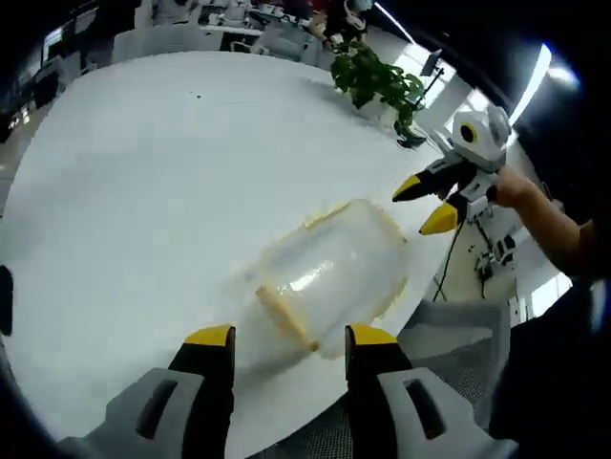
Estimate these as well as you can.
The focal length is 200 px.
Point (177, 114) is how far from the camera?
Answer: roughly 279 mm
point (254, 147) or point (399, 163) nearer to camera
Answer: point (254, 147)
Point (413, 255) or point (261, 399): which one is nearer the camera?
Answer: point (261, 399)
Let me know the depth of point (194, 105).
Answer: roughly 308 mm
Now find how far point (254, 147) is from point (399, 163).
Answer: roughly 449 mm
